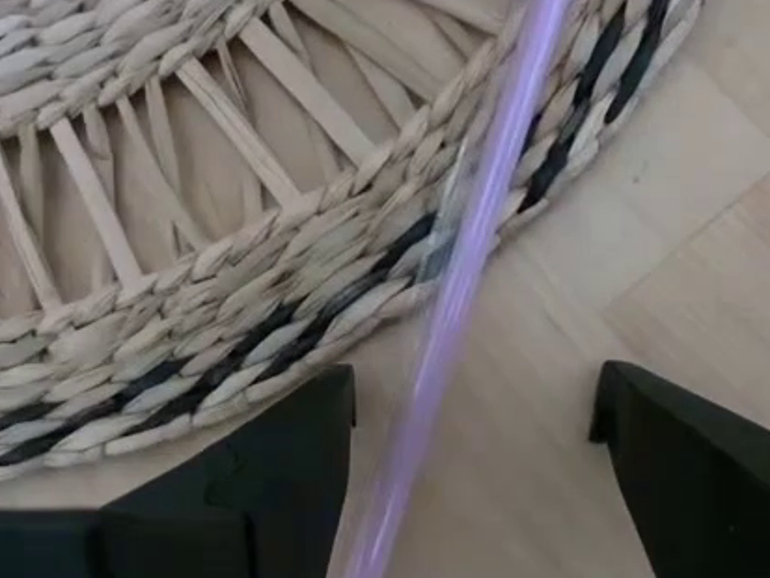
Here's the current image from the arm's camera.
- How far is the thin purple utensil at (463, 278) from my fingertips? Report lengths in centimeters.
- 2.0 cm.
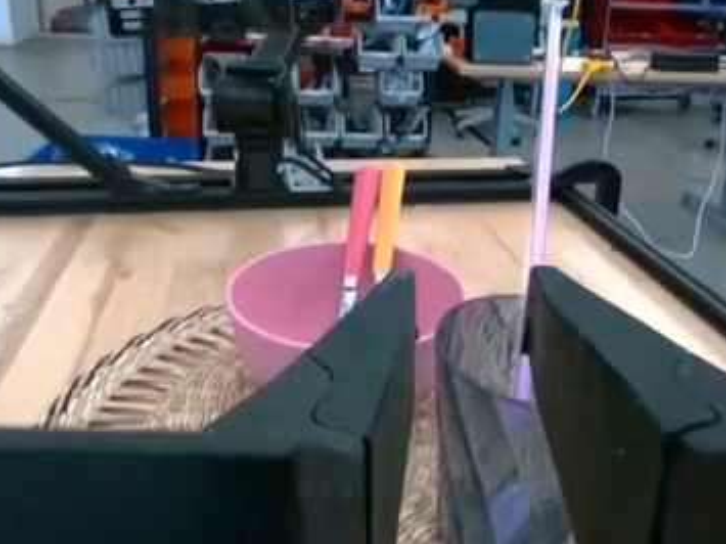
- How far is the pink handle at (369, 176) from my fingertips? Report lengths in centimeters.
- 39.6 cm.
